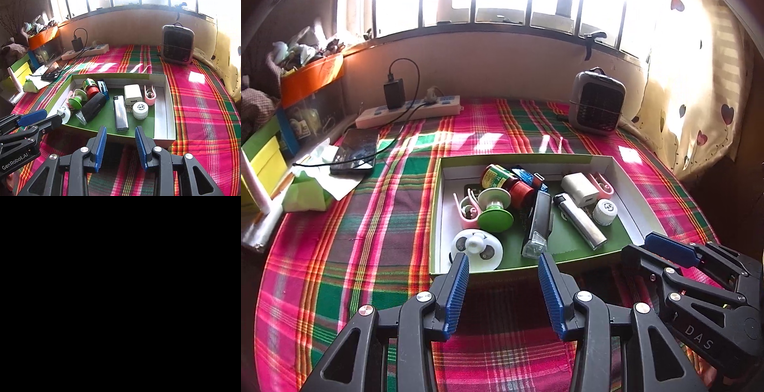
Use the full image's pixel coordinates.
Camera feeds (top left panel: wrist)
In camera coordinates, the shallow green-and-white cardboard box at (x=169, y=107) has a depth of 6.6 inches.
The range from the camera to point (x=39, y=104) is 10.0 inches.
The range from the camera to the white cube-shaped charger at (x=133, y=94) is 7.9 inches.
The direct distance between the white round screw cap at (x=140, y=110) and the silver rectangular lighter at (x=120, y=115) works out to 1.4 inches.
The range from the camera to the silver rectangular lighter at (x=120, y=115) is 7.1 inches.
